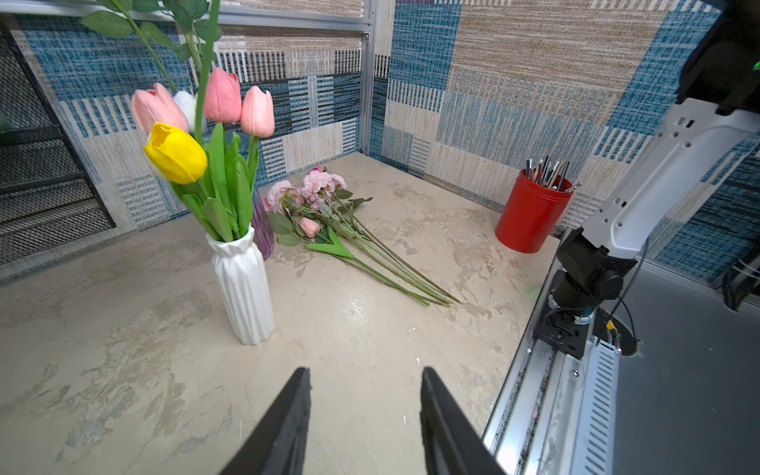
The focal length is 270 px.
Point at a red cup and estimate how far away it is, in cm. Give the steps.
Pixel: (536, 205)
Opposite edges: (514, 250), (544, 187)
Apparent span = sqrt((544 - 514)**2 + (250 - 187)**2) = 70 px
Real span ~ 15.2 cm
Distance from the camera = focal length * real span / apparent span = 270 * 15.2 / 70 = 58.6 cm
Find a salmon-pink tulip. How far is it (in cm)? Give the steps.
Pixel: (257, 117)
Opposite edges: (242, 112), (273, 112)
Apparent span = 273 - 242 = 31 px
Real span ~ 2.9 cm
Distance from the camera = focal length * real span / apparent span = 270 * 2.9 / 31 = 25.3 cm
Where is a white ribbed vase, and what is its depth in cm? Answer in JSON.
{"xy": [238, 261], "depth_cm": 31.6}
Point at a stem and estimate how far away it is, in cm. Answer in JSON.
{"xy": [135, 28], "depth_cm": 36.4}
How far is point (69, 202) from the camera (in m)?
0.47
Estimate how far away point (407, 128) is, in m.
0.94
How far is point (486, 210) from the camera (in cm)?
76.5
